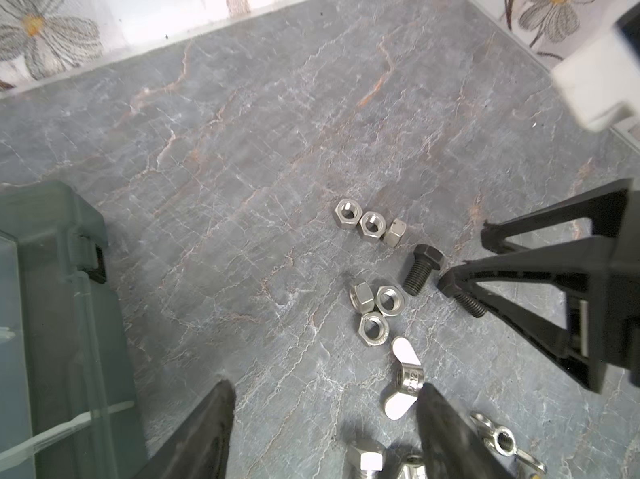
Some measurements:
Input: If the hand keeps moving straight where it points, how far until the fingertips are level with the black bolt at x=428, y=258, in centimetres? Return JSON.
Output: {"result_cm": 13.2}
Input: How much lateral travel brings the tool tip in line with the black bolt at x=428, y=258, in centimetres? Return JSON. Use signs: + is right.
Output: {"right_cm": 8.7}
